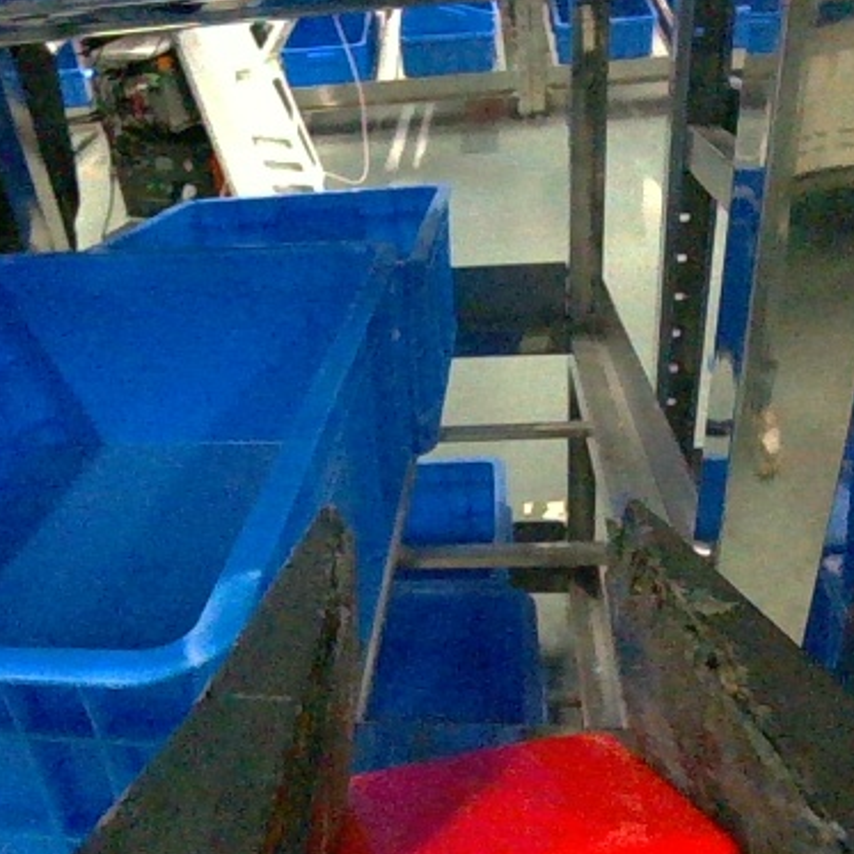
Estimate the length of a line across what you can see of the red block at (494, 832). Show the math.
Actual size ≈ 3.2 cm
Opposite edges: (344, 832), (726, 832)
Size in the image = 726 - 344 = 382 px
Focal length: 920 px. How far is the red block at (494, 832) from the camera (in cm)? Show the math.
Distance = focal length × actual size / size in the image = 920 × 3.2 / 382 = 7.7 cm
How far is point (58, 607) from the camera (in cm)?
57.8
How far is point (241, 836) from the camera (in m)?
0.060
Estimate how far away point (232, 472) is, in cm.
70.5
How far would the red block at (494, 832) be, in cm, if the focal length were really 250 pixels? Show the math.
Distance = focal length × actual size / size in the image = 250 × 3.2 / 382 = 2.1 cm
